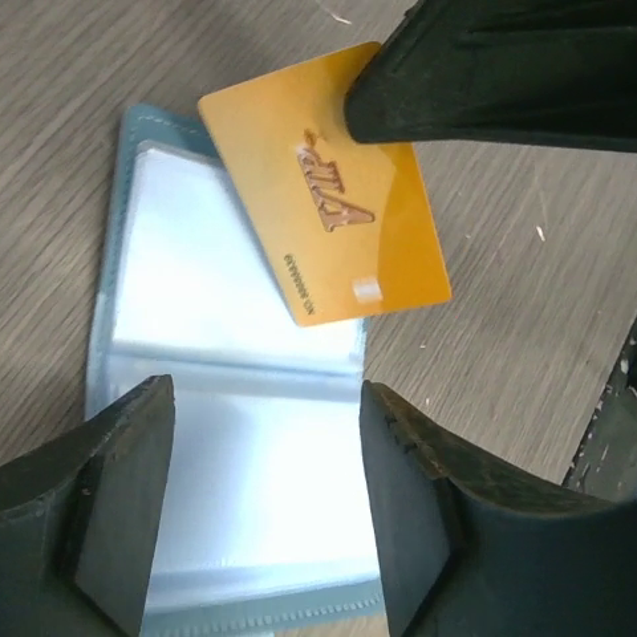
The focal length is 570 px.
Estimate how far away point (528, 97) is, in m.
0.129
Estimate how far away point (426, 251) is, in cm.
17.3
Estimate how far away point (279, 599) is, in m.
0.195
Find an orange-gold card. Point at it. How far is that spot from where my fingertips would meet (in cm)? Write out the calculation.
Where the fingertips would meet: at (262, 391), depth ~ 14.9 cm
Orange-gold card: at (331, 191), depth ~ 16.8 cm
Ahead = object depth - fingertip depth = 16.8 - 14.9 = 1.9 cm
Right of the fingertips ~ 2.0 cm
Down from the fingertips ~ -5.6 cm
Straight-line distance = sqrt(ahead**2 + right**2 + down**2) = sqrt(1.9**2 + 2.0**2 + (-5.6)**2) = 6.2 cm
